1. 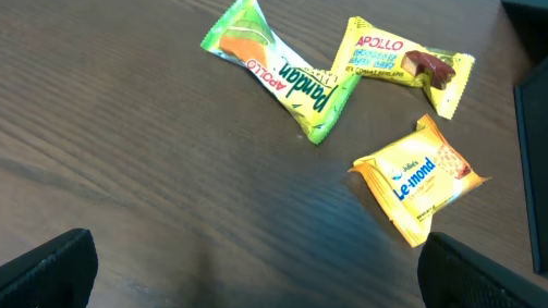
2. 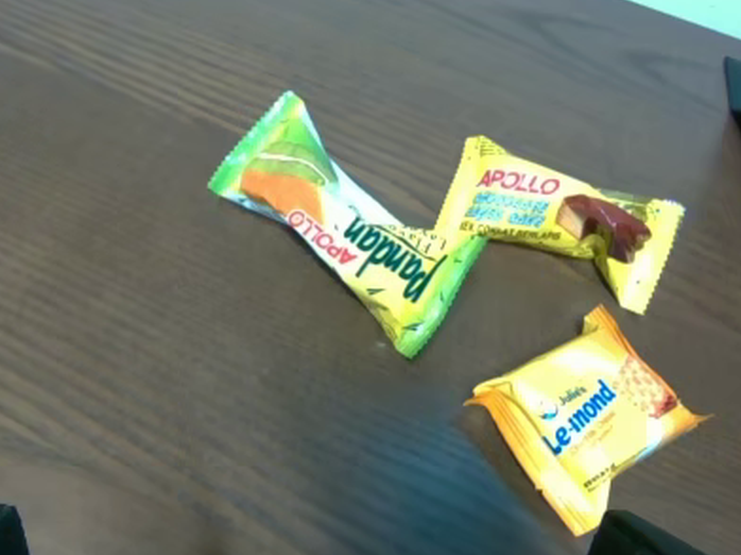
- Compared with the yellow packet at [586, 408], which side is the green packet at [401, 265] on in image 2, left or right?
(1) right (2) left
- (2) left
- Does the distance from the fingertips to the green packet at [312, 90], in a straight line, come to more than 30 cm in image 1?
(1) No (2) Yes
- (1) No
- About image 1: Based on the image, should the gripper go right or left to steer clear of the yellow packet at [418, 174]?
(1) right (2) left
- (2) left
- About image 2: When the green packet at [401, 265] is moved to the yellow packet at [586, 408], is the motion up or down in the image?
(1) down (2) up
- (1) down
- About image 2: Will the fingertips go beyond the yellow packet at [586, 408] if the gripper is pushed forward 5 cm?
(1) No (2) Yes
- (1) No
